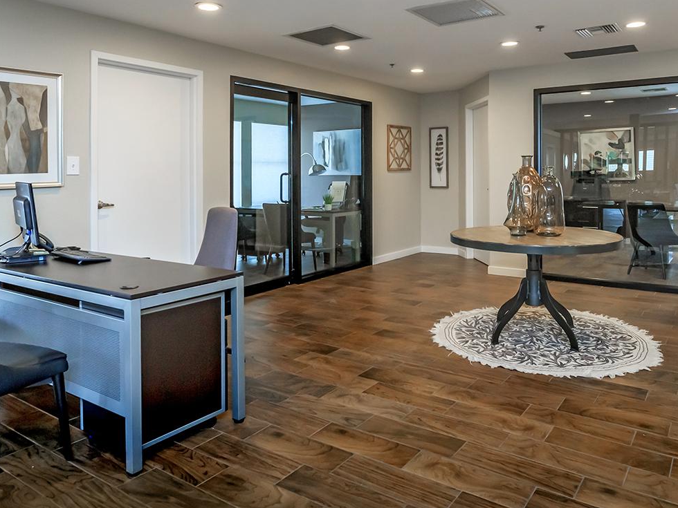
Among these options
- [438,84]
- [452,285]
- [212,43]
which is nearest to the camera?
[212,43]

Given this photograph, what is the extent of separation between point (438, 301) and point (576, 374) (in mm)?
2075

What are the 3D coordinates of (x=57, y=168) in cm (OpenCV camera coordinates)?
(-198, -60, 406)

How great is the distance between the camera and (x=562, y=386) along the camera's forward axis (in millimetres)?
3136

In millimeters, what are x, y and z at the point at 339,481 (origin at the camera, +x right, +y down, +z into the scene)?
(2, 877, 2192)

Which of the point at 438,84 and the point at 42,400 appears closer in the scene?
the point at 42,400

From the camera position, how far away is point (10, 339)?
9.72ft

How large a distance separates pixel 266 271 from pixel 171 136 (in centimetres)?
173

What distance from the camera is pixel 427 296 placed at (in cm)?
553

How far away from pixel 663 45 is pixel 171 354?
17.3 feet

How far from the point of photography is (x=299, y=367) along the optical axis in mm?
3499

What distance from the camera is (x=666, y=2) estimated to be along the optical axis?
3966 mm

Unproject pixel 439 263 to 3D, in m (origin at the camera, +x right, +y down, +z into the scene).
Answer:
(1.36, 0.13, 7.61)

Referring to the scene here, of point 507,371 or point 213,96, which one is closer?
point 507,371

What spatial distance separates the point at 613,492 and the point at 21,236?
3.80 metres

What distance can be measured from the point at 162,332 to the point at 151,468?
541 millimetres

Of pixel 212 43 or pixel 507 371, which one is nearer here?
pixel 507 371

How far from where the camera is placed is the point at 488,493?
2.08 metres

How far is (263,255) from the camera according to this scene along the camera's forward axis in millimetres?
5933

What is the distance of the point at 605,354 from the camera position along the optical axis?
12.0 ft

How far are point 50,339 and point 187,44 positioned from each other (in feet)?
10.4

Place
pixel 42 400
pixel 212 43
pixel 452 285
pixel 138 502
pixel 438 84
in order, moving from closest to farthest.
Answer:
pixel 138 502 < pixel 42 400 < pixel 212 43 < pixel 452 285 < pixel 438 84

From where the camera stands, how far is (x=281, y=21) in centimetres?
446
